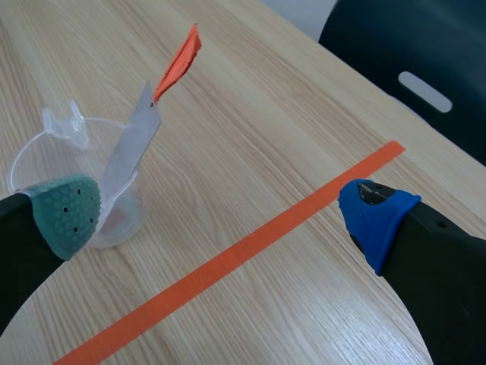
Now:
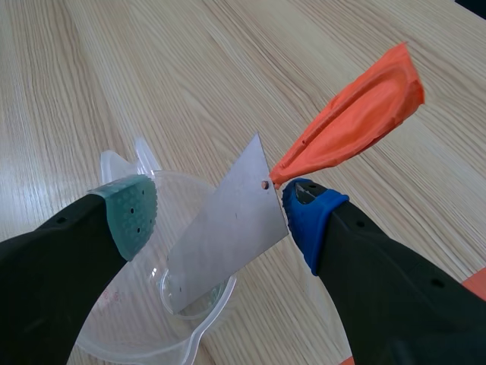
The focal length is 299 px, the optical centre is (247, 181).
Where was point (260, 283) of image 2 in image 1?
[164, 211]
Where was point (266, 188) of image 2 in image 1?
[151, 106]
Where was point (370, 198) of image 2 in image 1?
[244, 156]
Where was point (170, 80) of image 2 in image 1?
[97, 77]
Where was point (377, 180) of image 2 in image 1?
[250, 145]
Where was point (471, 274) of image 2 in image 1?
[304, 197]
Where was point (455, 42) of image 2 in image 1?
[308, 61]
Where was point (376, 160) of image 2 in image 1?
[250, 133]
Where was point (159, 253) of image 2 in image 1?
hidden
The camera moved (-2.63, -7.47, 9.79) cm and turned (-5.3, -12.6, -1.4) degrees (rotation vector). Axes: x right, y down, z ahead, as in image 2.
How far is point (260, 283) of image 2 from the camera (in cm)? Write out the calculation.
Same point in image 1: (164, 211)
Lens distortion: small
With the camera's turn undone = (164, 211) rotated by (5.3, 12.6, 1.4) degrees = (232, 181)
Shift in y = 181 - 283 = -102 px
Pixels from centre = 181 - 181 = 0 px
Depth = (focal length · move down - pixels from centre · move ahead) / shift = (299 · (-7.47) - 0 · 9.79) / (-102) = (-2233.53 - 0) / (-102) = -2233.53 / (-102) = 21.9 cm
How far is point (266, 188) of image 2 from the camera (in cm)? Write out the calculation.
Same point in image 1: (151, 106)
Lens distortion: small
With the camera's turn undone = (151, 106) rotated by (5.3, 12.6, 1.4) degrees = (220, 78)
Shift in y = 78 - 188 = -110 px
Pixels from centre = 78 - 181 = -103 px
Depth = (focal length · move down - pixels from centre · move ahead) / shift = (299 · (-7.47) - (-103) · 9.79) / (-110) = (-2233.53 - (-1008.37)) / (-110) = -1225.16 / (-110) = 11.1 cm
